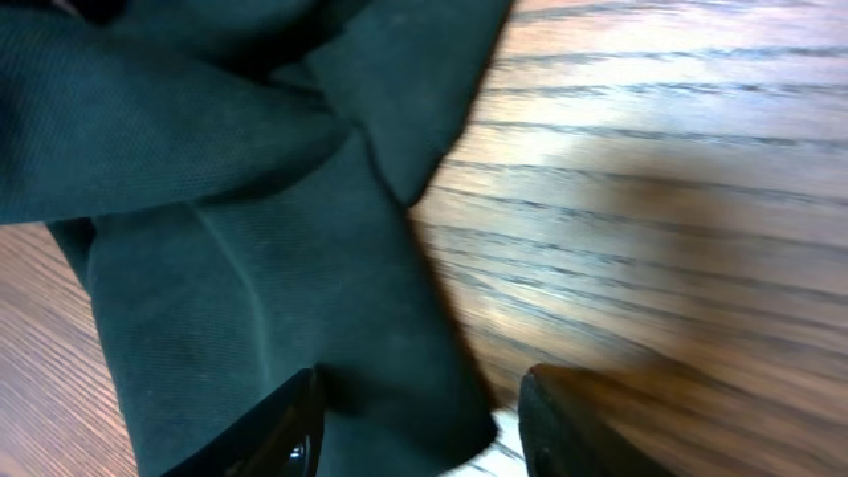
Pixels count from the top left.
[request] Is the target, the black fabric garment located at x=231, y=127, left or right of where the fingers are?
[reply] For the black fabric garment located at x=231, y=127, it's left.
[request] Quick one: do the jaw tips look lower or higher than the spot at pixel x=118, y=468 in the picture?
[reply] In the picture, the jaw tips appear higher than the spot at pixel x=118, y=468.
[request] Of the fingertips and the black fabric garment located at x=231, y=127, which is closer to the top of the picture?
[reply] The black fabric garment located at x=231, y=127 is nearer the top of the picture than the fingertips.
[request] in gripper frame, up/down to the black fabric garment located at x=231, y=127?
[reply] Target offset 2.1 in up.
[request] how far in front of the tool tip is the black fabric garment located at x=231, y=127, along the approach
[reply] The black fabric garment located at x=231, y=127: 0.8 in.
